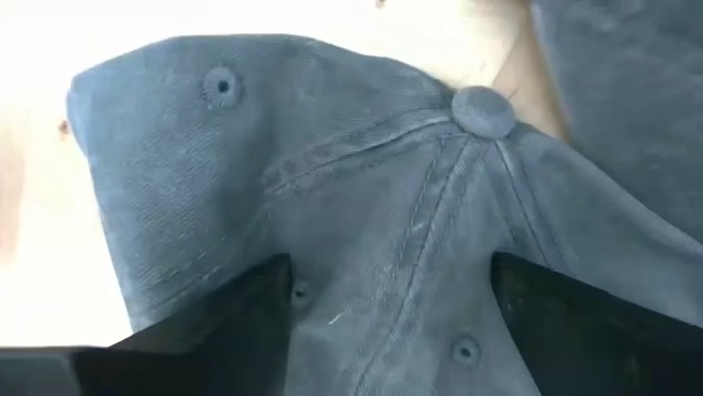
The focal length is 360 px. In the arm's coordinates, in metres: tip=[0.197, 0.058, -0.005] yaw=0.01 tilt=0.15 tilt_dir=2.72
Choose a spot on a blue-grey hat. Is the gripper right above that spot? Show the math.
Blue-grey hat: pixel (363, 209)
Spot straight below the gripper: (387, 263)
Offset right in the picture ≈ -0.007 m
Offset up in the picture ≈ 0.019 m
Picture right, in the arm's axes = (cos(yaw), sin(yaw)) = (cos(0.01), sin(0.01)) = (1.000, 0.010)
Picture up, in the arm's axes = (-sin(yaw), cos(yaw)) = (-0.010, 1.000)
Move = offset right · picture right + offset up · picture up = -0.007 · (1.000, 0.010) + 0.019 · (-0.010, 1.000) = (-0.007, 0.019) m
New position = tip + move = (0.197, 0.058) + (-0.007, 0.019) = (0.190, 0.077) m
Distance to move = √((-0.007)² + 0.019²) = 0.02025 m
Lined up (within 0.02 m)? 0.02025 ≥ 0.02, so no
